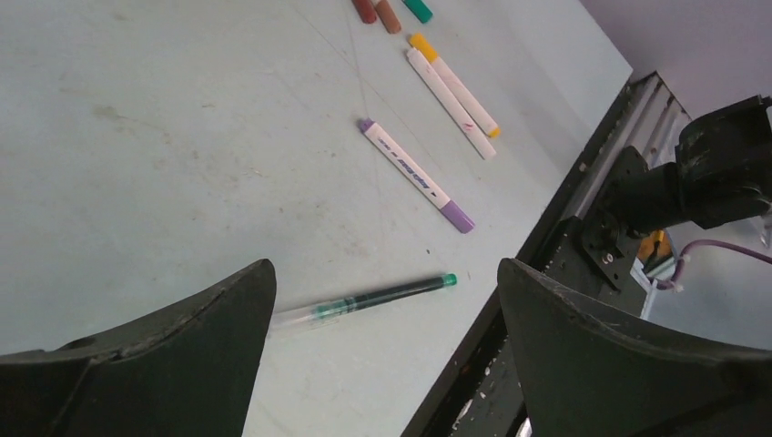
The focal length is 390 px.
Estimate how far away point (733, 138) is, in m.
0.32
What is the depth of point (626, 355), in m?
0.07
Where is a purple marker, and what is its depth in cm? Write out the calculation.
Position in the image: (373, 131)
Endpoints: (362, 120), (470, 230)
Apparent size = sqrt((470 - 362)**2 + (230 - 120)**2) = 154 px
True size ~ 12.5 cm
Distance = focal length * true size / apparent size = 390 * 12.5 / 154 = 31.7 cm
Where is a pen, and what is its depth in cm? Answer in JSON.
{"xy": [314, 313], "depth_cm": 24.7}
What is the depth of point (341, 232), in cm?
27.5
